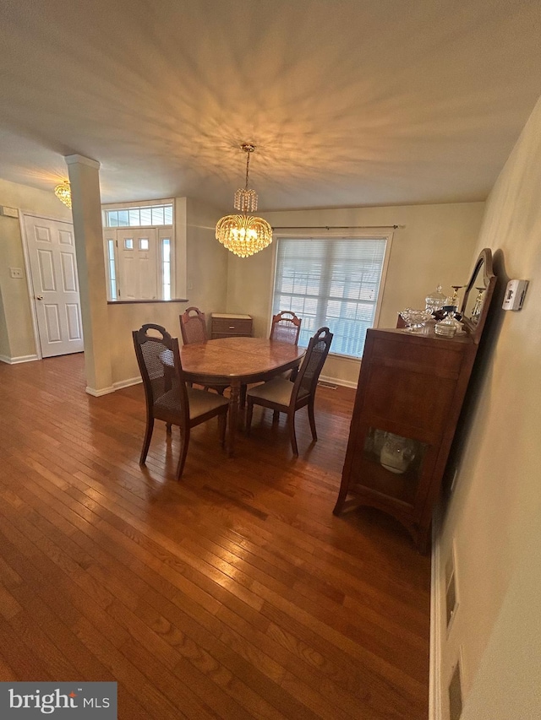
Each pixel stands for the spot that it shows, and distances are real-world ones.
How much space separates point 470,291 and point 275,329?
6.22 ft

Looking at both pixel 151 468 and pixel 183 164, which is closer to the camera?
pixel 151 468

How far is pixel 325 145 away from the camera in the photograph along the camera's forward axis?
211 centimetres

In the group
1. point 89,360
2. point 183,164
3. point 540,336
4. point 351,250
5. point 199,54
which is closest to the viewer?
point 540,336

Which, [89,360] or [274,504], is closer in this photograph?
[274,504]

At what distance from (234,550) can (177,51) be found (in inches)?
97.5

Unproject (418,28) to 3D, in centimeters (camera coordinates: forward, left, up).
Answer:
(111, -58, 131)

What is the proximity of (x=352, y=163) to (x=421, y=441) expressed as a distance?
2283mm

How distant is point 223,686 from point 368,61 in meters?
2.63

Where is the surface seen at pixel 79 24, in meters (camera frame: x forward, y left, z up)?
(1.21, 0.82, 1.44)

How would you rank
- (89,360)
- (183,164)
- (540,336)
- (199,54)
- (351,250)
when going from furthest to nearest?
(351,250) → (89,360) → (183,164) → (199,54) → (540,336)

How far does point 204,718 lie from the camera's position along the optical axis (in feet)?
3.02

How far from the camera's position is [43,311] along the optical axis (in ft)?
13.8

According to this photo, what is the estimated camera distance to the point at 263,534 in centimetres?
160

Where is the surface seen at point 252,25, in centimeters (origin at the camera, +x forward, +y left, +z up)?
(116, 7, 138)

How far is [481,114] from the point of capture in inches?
63.0

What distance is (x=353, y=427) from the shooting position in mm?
1634

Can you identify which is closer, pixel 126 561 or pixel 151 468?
pixel 126 561

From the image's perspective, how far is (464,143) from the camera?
1.93 metres

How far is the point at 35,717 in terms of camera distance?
0.90 metres

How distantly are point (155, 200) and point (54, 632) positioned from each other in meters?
4.55

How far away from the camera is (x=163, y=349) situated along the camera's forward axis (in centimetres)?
184

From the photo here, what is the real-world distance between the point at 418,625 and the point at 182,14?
2.72 meters
